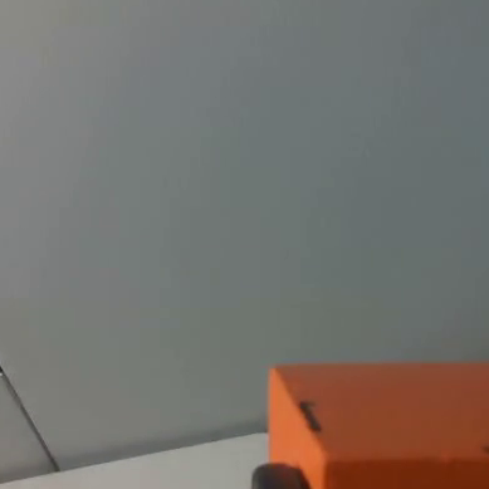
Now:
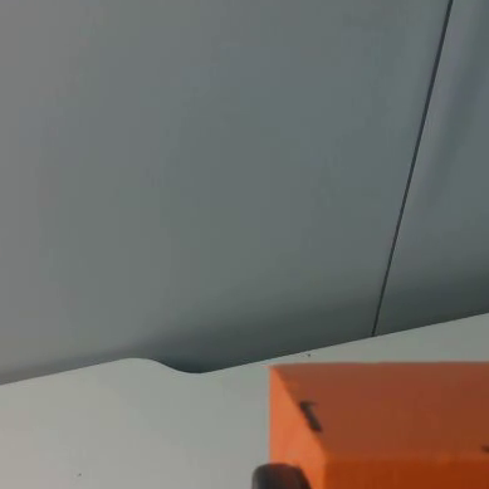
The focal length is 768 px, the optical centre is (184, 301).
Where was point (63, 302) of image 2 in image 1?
[198, 379]
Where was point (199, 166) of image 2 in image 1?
[330, 254]
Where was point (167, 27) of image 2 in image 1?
[303, 134]
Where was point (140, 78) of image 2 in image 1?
[277, 179]
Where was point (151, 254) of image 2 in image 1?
[282, 335]
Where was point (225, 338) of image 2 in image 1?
hidden
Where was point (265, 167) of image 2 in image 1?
[394, 254]
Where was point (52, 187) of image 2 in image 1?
[193, 276]
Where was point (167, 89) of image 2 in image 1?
[302, 188]
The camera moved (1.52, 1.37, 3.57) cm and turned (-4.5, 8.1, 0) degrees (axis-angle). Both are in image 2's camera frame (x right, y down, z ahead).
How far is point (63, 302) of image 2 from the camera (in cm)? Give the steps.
In image 1: (198, 379)
Lens distortion: small
With the camera's turn undone = (198, 379) rotated by (4.5, -8.1, 0) degrees = (89, 319)
Parallax in x = 89 - 63 = 26 px
Pixels from centre = 89 - 184 = -95 px
Depth = (focal length · move right - pixels from centre · move ahead) / parallax = (768 · 1.52 - (-95) · 3.57) / 26 = (1167.36 - (-339.15)) / 26 = 1506.51 / 26 = 57.9 cm
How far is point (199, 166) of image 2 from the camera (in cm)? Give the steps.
In image 1: (330, 254)
Lens distortion: small
With the camera's turn undone = (330, 254) rotated by (4.5, -8.1, 0) degrees = (220, 194)
Parallax in y = 194 - 166 = 28 px
Pixels from centre = 194 - 301 = -107 px
Depth = (focal length · move down - pixels from centre · move ahead) / parallax = (768 · 1.37 - (-107) · 3.57) / 28 = (1052.16 - (-381.99)) / 28 = 1434.15 / 28 = 51.2 cm
